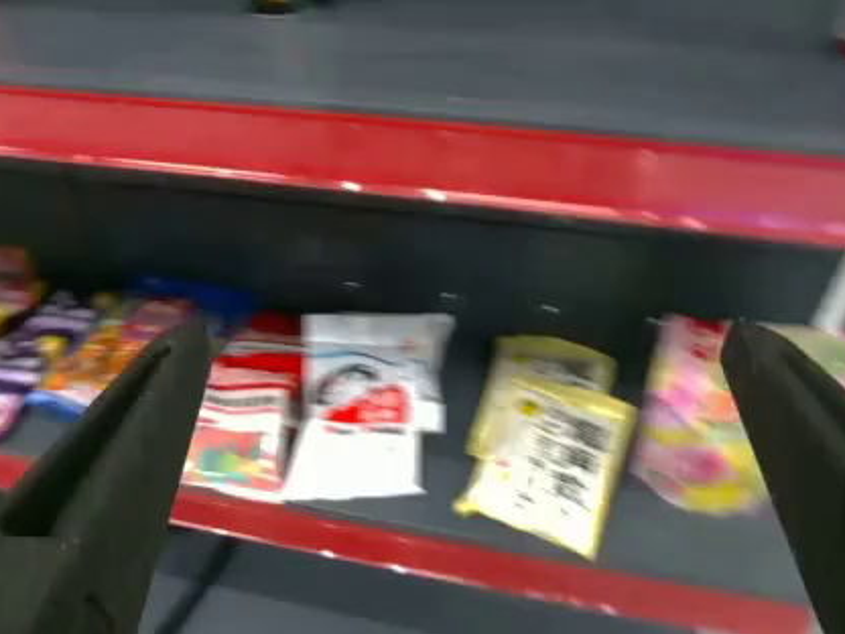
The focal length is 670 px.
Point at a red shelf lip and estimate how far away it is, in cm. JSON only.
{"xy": [783, 196], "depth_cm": 33.0}
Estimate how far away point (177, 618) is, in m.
1.018
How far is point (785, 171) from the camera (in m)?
0.326
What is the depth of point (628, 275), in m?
0.750
